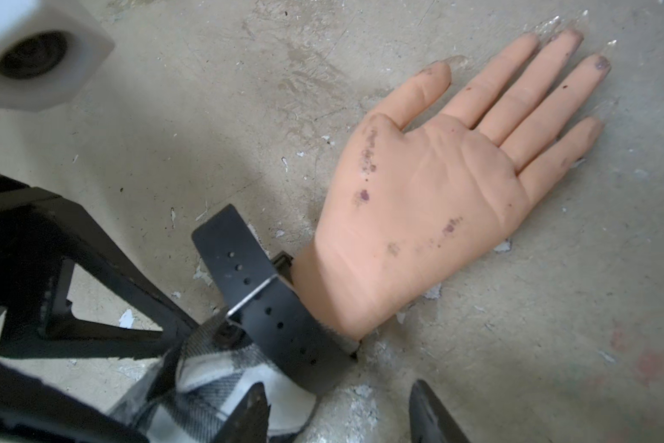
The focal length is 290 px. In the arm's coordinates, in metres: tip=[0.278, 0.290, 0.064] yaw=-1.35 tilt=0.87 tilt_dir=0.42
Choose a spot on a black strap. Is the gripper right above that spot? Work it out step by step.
Black strap: pixel (293, 340)
Spot straight below the gripper: (362, 385)
Gap right in the image ≈ -0.016 m
Gap up in the image ≈ 0.017 m
Image right, in the arm's axes = (cos(yaw), sin(yaw)) = (cos(-1.35), sin(-1.35)) = (0.219, -0.976)
Image up, in the arm's axes = (-sin(yaw), cos(yaw)) = (0.976, 0.219)
Move = gap right * image right + gap up * image up = -0.016 * (0.219, -0.976) + 0.017 * (0.976, 0.219) = (0.013, 0.019) m
Target = tip + move = (0.278, 0.290) + (0.013, 0.019) = (0.291, 0.309) m
Distance to move = sqrt(0.013^2 + 0.019^2) = 0.023 m
Lined up (within 0.02 m)? 0.023 >= 0.02, so no
